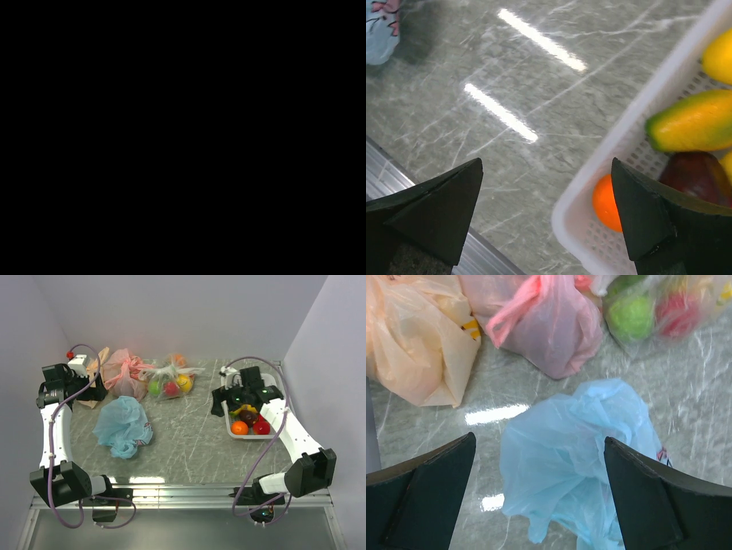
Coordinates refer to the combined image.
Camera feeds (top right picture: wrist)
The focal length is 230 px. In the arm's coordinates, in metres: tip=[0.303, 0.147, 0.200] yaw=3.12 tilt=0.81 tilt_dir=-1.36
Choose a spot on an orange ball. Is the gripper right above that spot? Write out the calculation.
Orange ball: pixel (606, 203)
Spot straight below the gripper: (581, 137)
Gap right in the picture ≈ 0.040 m
Gap up in the picture ≈ -0.071 m
Picture right, in the arm's axes = (cos(yaw), sin(yaw)) = (cos(3.12), sin(3.12)) = (-1.000, 0.022)
Picture up, in the arm's axes = (-sin(yaw), cos(yaw)) = (-0.022, -1.000)
Move = gap right × picture right + gap up × picture up = 0.040 × (-1.000, 0.022) + (-0.071) × (-0.022, -1.000) = (-0.038, 0.072) m
Target = tip + move = (0.303, 0.147) + (-0.038, 0.072) = (0.265, 0.219) m
Length of the move = √((-0.038)² + 0.072²) = 0.081 m
Lined up (within 0.02 m)? 0.081 ≥ 0.02, so no
